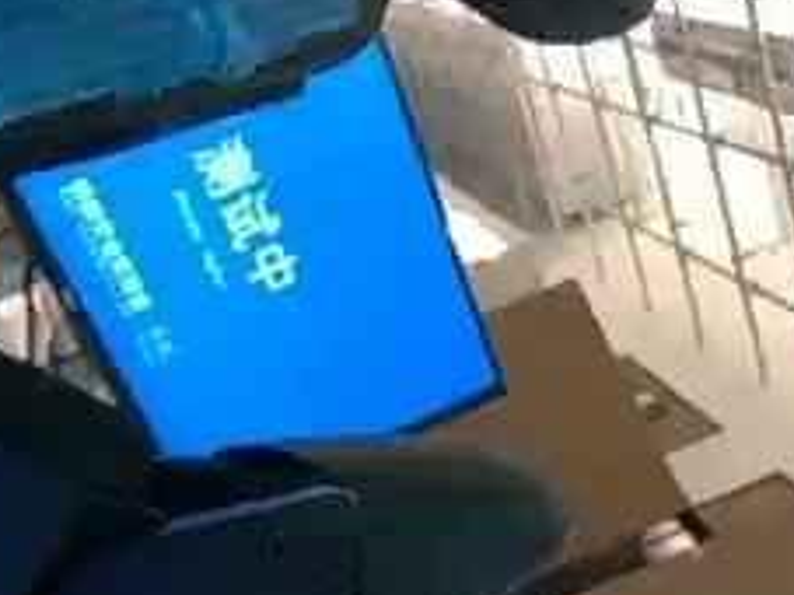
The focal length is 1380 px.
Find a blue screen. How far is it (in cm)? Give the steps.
Pixel: (260, 285)
Edge pixels: (104, 348), (443, 216)
Size in pixels = √((443 − 104)² + (348 − 216)²) = 364 px
Physical size ≈ 34.9 cm
Depth = focal length × physical size ÷ size in pixels = 1380 × 34.9 ÷ 364 = 132.3 cm
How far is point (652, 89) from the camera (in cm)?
563.6
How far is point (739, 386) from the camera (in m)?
5.239
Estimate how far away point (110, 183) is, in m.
1.234
